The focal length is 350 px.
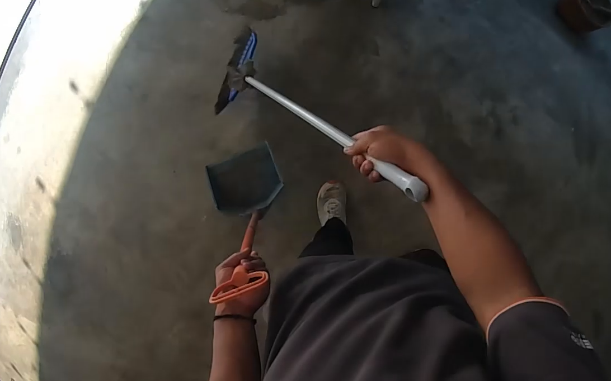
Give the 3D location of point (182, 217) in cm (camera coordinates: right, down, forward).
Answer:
(-52.3, 10.2, 140.2)

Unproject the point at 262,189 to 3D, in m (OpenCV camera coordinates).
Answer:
(-0.150, -0.005, 1.197)

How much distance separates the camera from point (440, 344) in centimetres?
28.1

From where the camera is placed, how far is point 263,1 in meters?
1.267

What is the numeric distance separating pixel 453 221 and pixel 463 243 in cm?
3.1

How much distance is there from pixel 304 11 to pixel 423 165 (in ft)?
3.775

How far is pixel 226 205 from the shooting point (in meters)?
1.193

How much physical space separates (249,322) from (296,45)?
116.4 cm

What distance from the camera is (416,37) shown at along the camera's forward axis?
1.276 meters

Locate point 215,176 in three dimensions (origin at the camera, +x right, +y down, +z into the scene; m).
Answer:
(-0.315, -0.052, 1.188)

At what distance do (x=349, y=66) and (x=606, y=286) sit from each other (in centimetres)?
186.2

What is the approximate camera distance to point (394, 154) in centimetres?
46.1

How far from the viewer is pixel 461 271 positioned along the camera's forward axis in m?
0.358

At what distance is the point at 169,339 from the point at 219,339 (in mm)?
1352

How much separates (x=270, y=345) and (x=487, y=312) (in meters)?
0.293

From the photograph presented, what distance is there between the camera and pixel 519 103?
1272mm

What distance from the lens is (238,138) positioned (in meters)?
1.381

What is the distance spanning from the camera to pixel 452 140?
134.5 cm
